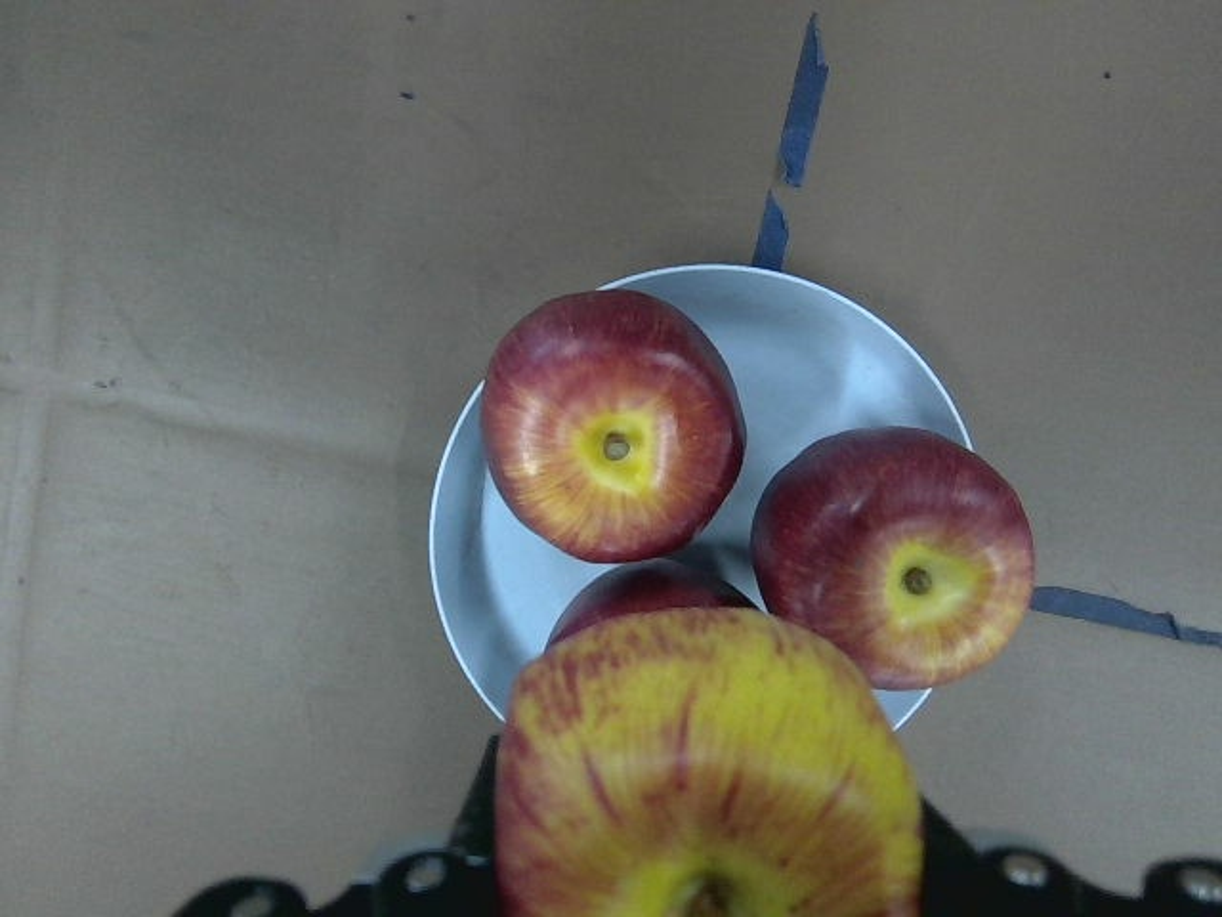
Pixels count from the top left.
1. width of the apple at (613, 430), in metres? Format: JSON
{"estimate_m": 0.071}
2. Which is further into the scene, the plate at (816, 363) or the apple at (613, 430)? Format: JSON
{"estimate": "plate"}
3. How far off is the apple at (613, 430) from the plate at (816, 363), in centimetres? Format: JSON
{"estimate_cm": 9.5}
